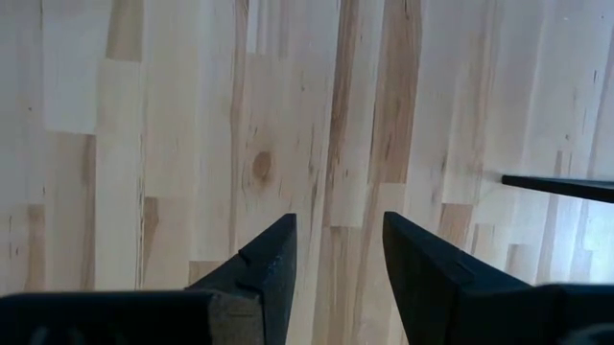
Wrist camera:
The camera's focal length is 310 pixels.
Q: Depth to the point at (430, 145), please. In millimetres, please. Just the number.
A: 333
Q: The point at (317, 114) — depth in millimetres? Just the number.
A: 314
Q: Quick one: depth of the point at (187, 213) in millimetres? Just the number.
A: 307
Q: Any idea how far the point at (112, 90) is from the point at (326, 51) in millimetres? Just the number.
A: 205
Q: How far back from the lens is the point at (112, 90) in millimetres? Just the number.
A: 286
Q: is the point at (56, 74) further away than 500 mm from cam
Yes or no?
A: no
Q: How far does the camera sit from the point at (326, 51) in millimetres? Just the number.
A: 308
